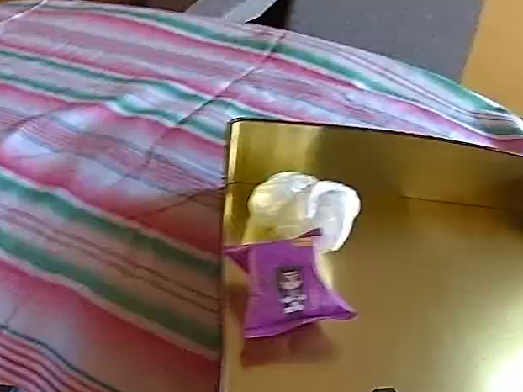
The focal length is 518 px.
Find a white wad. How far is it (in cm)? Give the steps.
Location: (305, 201)
Edges: (246, 204), (354, 218)
Apparent span = √((354 − 246)² + (218 − 204)²) = 109 px
Real span ≈ 6.5 cm
Depth = focal length × real span / apparent span = 518 × 6.5 / 109 = 30.9 cm
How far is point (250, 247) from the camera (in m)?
0.267
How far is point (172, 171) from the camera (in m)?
0.365
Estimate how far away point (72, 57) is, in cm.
50.6
